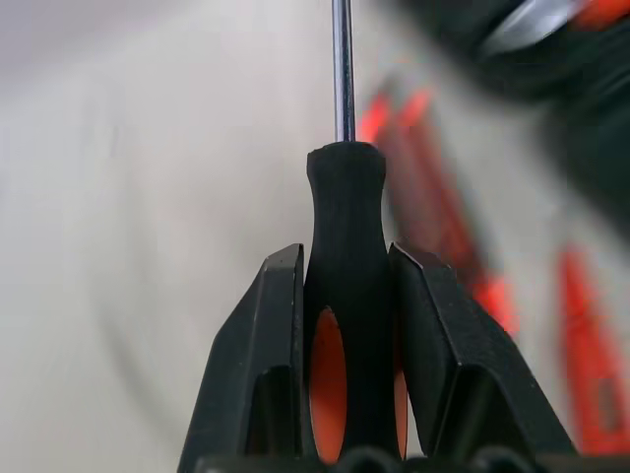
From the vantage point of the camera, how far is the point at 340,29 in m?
0.103

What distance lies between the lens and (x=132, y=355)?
0.150 m

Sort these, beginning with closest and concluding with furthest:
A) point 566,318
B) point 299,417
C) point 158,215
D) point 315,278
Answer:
point 299,417 < point 315,278 < point 566,318 < point 158,215

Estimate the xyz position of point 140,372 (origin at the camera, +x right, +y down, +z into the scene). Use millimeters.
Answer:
(-66, 53, 147)

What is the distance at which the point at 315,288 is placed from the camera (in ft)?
0.274

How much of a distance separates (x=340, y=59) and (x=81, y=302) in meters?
0.139

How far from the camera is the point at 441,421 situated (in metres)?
0.062

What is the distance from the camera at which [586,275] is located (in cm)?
14.6

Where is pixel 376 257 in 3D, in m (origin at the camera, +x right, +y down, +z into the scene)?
(0.014, 0.005, 0.084)

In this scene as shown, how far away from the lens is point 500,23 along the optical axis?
0.169 metres

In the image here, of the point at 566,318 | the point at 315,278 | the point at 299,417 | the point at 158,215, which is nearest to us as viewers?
the point at 299,417

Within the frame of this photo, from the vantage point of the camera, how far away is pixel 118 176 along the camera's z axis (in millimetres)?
178

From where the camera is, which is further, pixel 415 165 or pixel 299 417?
pixel 415 165

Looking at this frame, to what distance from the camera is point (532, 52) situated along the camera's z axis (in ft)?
0.544

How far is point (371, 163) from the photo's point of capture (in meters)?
0.092

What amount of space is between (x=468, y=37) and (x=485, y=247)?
9.8 cm

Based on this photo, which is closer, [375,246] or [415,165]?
[375,246]

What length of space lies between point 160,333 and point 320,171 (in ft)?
0.333

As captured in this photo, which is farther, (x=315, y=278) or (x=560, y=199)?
(x=560, y=199)

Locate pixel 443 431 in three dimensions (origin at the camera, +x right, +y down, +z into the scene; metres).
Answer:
(0.021, 0.032, 0.063)

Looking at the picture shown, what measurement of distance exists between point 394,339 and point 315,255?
0.080ft

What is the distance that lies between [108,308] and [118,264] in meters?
0.019
